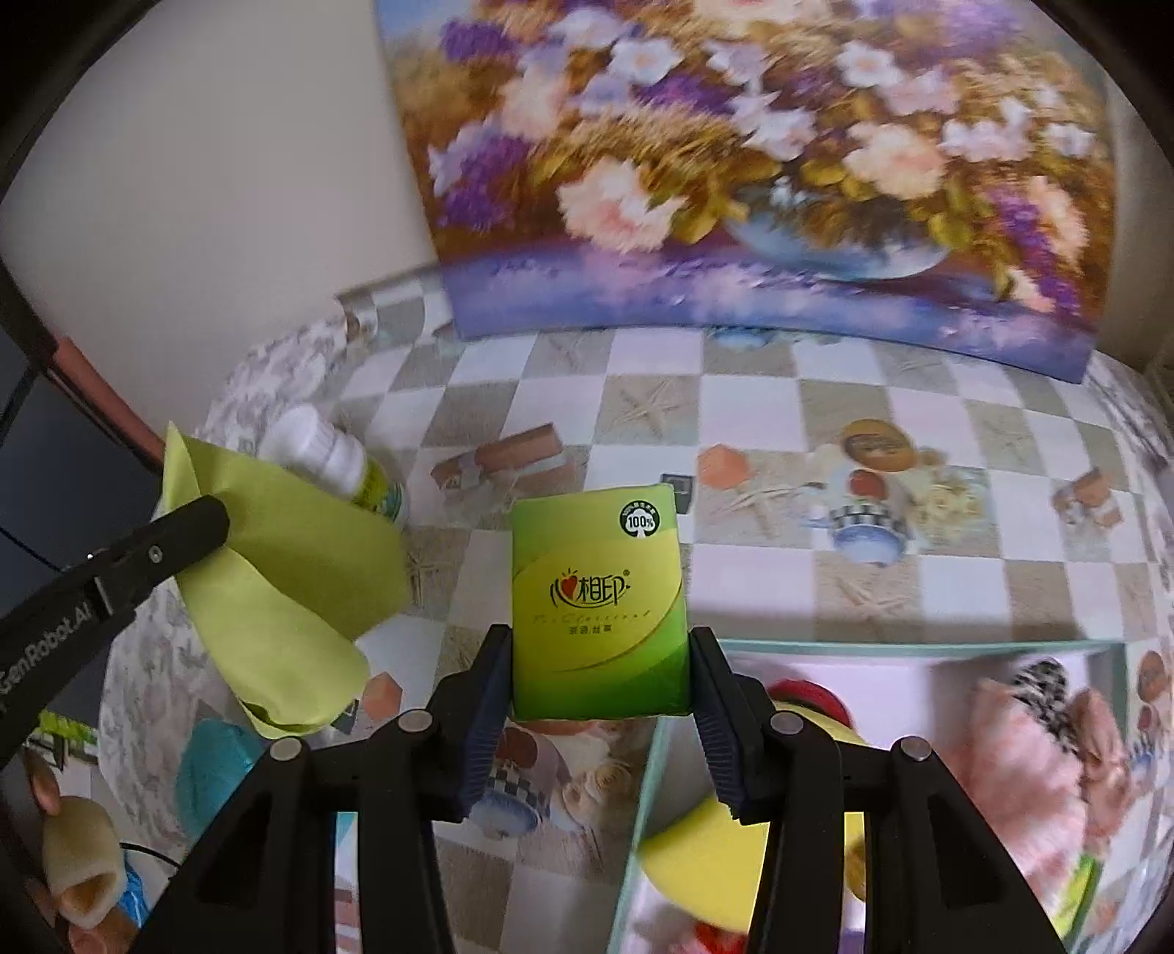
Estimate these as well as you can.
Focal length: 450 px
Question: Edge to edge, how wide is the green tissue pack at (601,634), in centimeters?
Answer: My estimate is 4.5 centimeters.

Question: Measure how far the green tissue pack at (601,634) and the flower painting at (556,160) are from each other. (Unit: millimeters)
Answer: I get 308 millimeters.

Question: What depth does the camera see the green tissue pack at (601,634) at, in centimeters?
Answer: It's about 11.2 centimeters away.

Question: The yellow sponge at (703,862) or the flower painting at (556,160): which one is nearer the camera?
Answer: Should be the yellow sponge.

